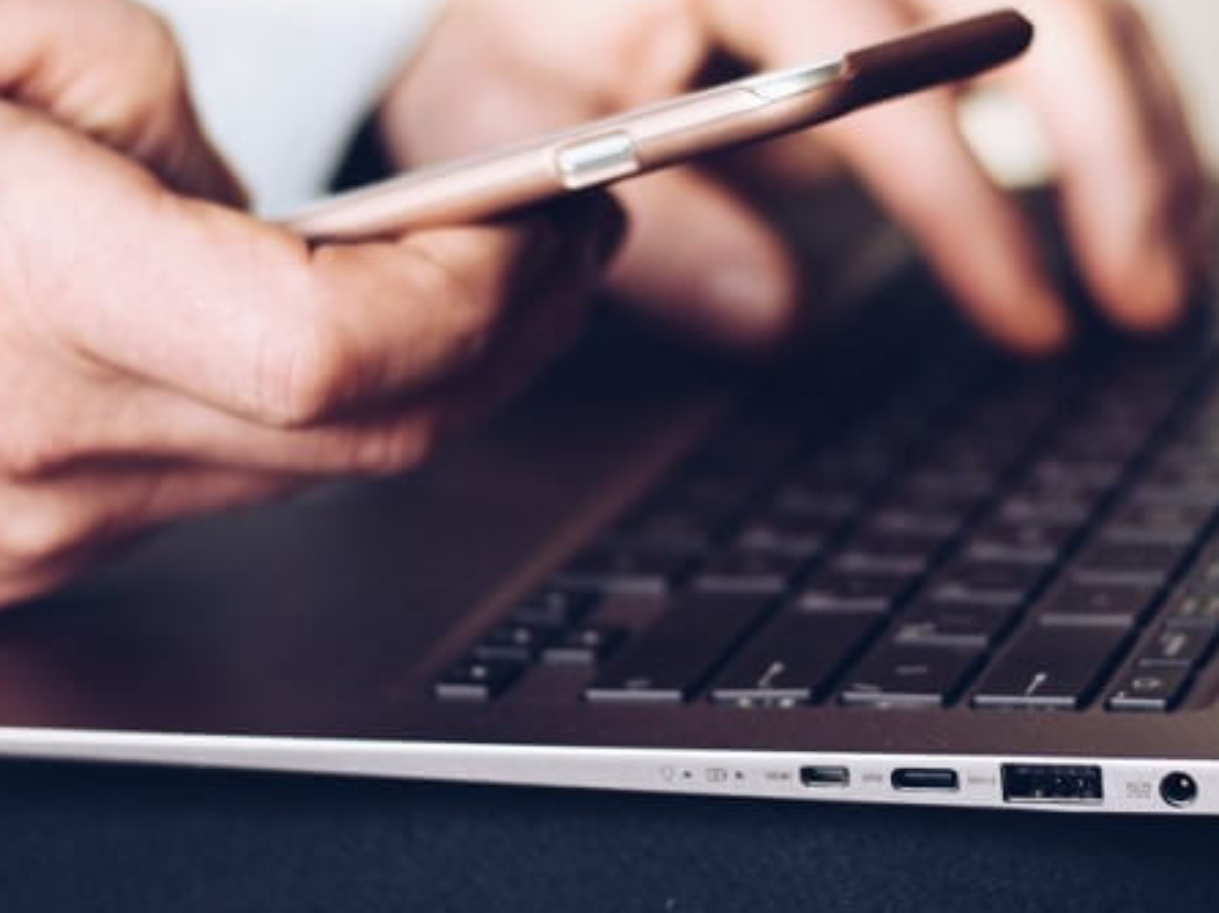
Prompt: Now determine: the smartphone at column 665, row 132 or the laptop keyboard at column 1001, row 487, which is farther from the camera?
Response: laptop keyboard

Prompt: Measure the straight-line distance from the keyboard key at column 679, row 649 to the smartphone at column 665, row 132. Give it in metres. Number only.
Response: 0.084

